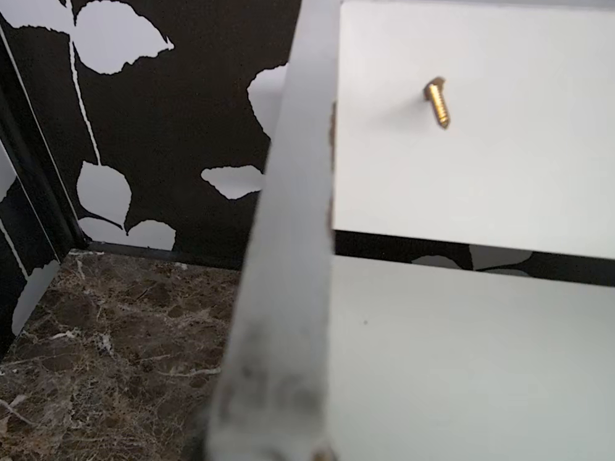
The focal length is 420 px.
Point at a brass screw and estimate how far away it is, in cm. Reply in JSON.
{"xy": [433, 90], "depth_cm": 12.4}
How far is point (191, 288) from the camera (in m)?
0.502
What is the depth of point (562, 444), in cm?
13.6
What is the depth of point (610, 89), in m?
0.116
